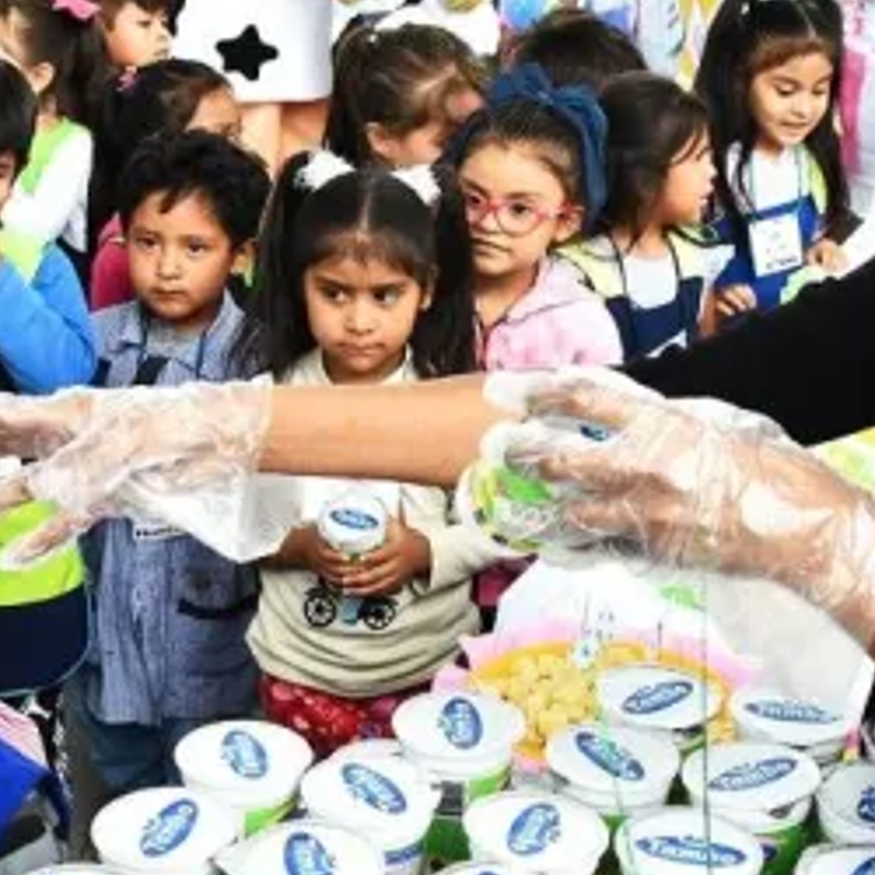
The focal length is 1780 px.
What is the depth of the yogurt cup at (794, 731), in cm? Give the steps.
Endpoints: (732, 703), (854, 746)
Physical size ≈ 10.2 cm
Size in the image = √((854 − 732)² + (746 − 703)²) = 129 px
Distance = focal length × physical size / size in the image = 1780 × 10.2 / 129 = 140.7 cm
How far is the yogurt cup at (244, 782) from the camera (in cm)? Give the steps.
Endpoints: (173, 759), (312, 759)
Physical size ≈ 10.2 cm
Size in the image = 312 − 173 = 139 px
Distance = focal length × physical size / size in the image = 1780 × 10.2 / 139 = 130.6 cm
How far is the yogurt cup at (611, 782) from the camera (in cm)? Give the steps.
Endpoints: (544, 763), (680, 763)
Physical size ≈ 10.1 cm
Size in the image = 680 − 544 = 136 px
Distance = focal length × physical size / size in the image = 1780 × 10.1 / 136 = 132.2 cm
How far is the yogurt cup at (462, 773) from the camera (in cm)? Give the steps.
Endpoints: (457, 689), (457, 860)
Physical size ≈ 13.0 cm
Size in the image = 860 − 689 = 171 px
Distance = focal length × physical size / size in the image = 1780 × 13.0 / 171 = 135.3 cm
